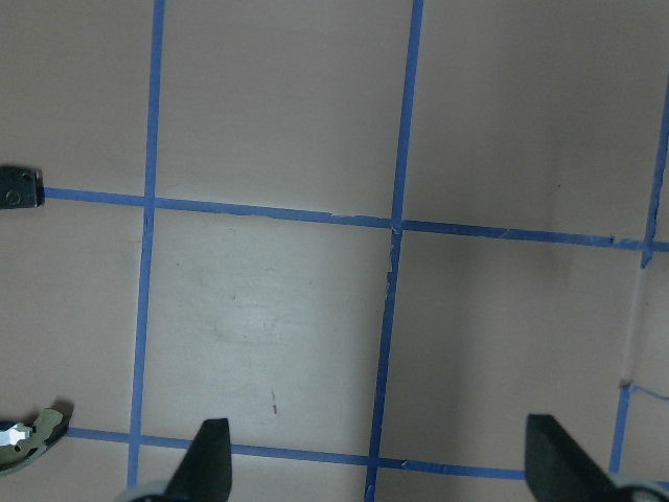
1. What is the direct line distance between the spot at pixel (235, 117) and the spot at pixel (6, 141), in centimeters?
22.3 centimeters
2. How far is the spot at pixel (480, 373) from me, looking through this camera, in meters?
0.475 meters
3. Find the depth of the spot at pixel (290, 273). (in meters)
0.470 meters
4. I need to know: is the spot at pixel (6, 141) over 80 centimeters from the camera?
no
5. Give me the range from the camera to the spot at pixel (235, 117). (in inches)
18.0 inches
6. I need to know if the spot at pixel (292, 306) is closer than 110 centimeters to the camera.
yes
